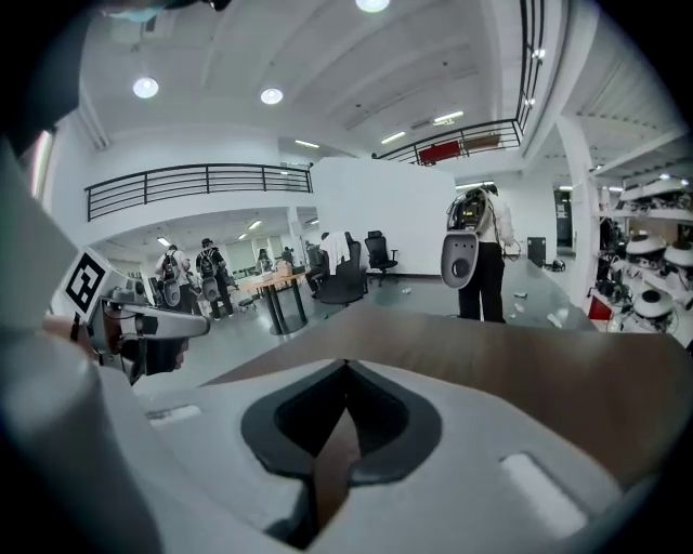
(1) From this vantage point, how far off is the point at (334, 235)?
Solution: 2.04 meters.
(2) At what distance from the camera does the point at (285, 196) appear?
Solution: 4.06 meters.
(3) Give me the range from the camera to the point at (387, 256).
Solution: 3.59 meters.
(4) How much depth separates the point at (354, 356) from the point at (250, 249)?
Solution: 6.01 meters.
